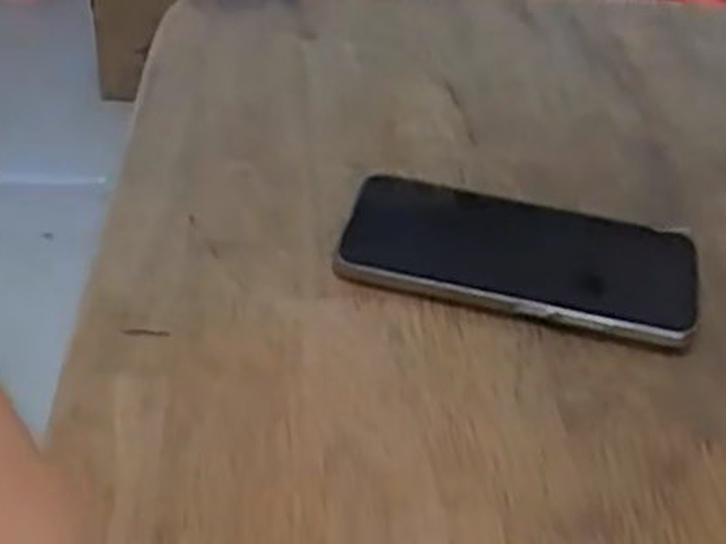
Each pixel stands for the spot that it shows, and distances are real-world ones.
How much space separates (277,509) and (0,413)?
15.0 cm

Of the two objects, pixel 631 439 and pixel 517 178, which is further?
pixel 517 178

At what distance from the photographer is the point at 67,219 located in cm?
162.0

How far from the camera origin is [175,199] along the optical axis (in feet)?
1.607

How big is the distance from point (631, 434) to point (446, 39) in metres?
0.309

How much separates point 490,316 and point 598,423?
0.071 meters

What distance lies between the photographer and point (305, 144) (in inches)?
21.50

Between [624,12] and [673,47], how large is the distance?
0.053 metres

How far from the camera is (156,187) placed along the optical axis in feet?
1.671

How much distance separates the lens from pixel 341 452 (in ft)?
1.257

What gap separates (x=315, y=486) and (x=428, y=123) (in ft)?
0.866

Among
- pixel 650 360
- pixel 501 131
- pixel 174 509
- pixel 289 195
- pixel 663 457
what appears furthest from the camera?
pixel 501 131

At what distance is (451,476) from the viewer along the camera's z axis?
377 mm

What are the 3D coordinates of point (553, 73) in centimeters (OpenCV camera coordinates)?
(12.0, -12.5, 63.6)

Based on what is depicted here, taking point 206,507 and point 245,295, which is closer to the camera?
point 206,507

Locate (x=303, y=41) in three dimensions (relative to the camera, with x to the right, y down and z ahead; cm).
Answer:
(-3.6, -14.1, 61.8)

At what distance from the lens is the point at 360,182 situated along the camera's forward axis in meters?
0.513

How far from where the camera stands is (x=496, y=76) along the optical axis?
2.021 ft

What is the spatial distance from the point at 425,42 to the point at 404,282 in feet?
0.727

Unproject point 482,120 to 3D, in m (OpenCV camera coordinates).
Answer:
(0.066, -0.083, 0.558)

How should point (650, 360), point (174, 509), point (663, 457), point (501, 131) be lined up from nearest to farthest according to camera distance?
point (174, 509), point (663, 457), point (650, 360), point (501, 131)

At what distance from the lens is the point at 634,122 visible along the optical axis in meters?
0.598

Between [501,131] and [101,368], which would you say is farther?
[501,131]
